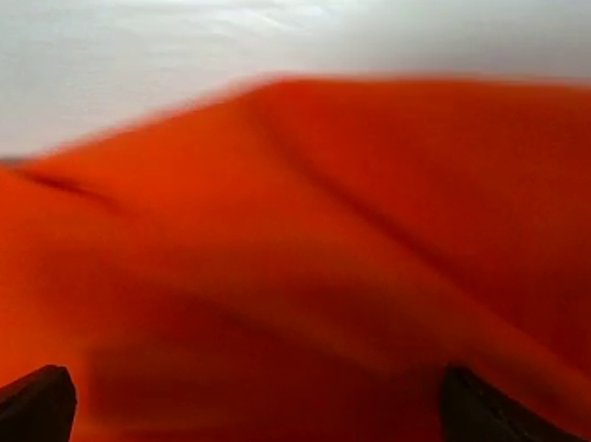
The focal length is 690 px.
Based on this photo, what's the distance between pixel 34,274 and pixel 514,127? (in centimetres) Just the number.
11.0
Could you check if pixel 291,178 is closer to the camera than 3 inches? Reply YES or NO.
NO
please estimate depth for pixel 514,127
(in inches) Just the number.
5.5
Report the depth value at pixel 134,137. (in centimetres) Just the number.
15.1
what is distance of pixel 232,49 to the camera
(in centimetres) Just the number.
14.7
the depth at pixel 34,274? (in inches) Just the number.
6.2
